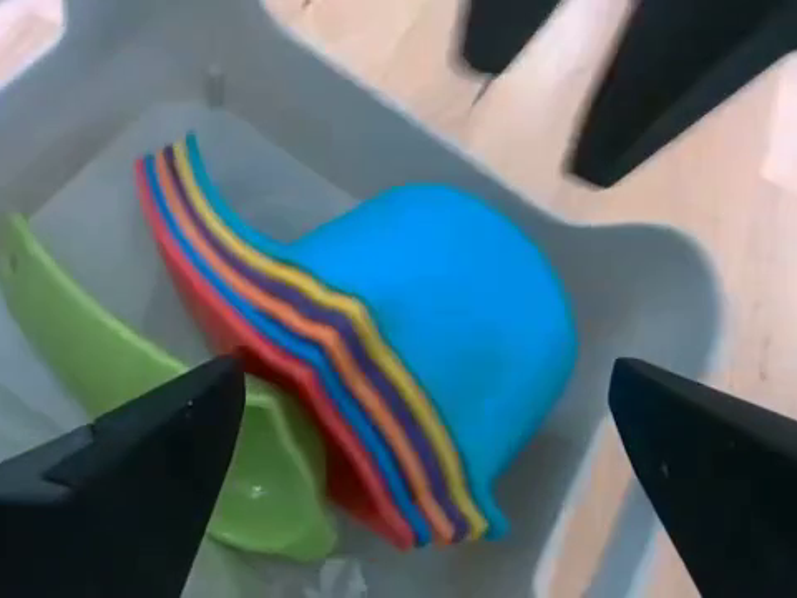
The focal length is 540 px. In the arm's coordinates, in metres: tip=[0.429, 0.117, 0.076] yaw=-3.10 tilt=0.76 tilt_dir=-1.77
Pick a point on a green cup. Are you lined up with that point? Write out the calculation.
Green cup: pixel (97, 351)
Spot straight below the gripper: (417, 397)
Gap right in the picture: about -0.076 m
Gap up in the picture: about 0.015 m
Picture right, in the arm's axes = (cos(yaw), sin(yaw)) = (cos(-3.10), sin(-3.10)) = (-0.999, -0.042)
Picture up, in the arm's axes = (-sin(yaw), cos(yaw)) = (0.042, -0.999)
Move = gap right * picture right + gap up * picture up = -0.076 * (-0.999, -0.042) + 0.015 * (0.042, -0.999) = (0.077, -0.012) m
New position = tip + move = (0.429, 0.117) + (0.077, -0.012) = (0.506, 0.105) m
Distance to move = sqrt(0.077^2 + (-0.012)^2) = 0.078 m
Lined up (within 0.02 m)? 0.078 >= 0.02, so no
